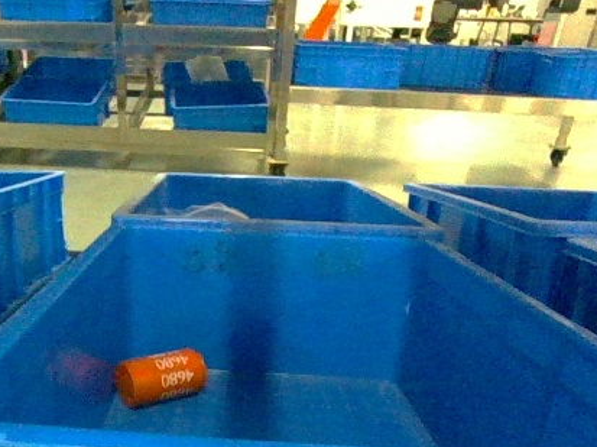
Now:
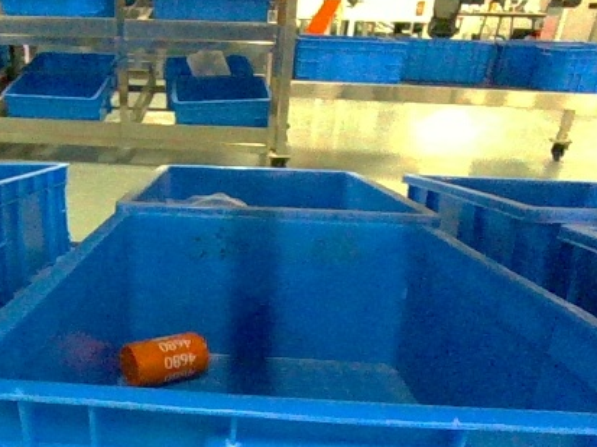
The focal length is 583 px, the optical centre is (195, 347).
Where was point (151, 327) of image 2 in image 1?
[147, 343]
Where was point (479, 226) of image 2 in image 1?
[481, 238]
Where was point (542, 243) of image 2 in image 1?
[547, 258]
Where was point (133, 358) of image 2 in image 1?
[129, 375]
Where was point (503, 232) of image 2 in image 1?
[507, 245]
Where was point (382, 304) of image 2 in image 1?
[384, 319]
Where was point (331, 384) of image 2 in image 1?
[332, 401]
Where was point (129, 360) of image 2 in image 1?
[125, 378]
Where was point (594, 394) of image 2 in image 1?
out of view
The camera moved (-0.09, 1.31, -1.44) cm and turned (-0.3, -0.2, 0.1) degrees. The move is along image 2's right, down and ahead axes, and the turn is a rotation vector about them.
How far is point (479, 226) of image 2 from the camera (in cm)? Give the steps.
Same point in image 1: (481, 238)
Lens distortion: small
Without the rotation = (481, 238) rotated by (0.3, 0.2, -0.1) degrees = (484, 234)
Disparity in y = 234 − 226 = 8 px, too small to triangulate
Depth by eye ≈ 75.3 cm
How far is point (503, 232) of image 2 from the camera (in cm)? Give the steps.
Same point in image 1: (507, 245)
Lens distortion: small
Without the rotation = (507, 245) rotated by (0.3, 0.2, -0.1) degrees = (510, 241)
Disparity in y = 241 − 232 = 9 px, too small to triangulate
Depth by eye ≈ 68.2 cm
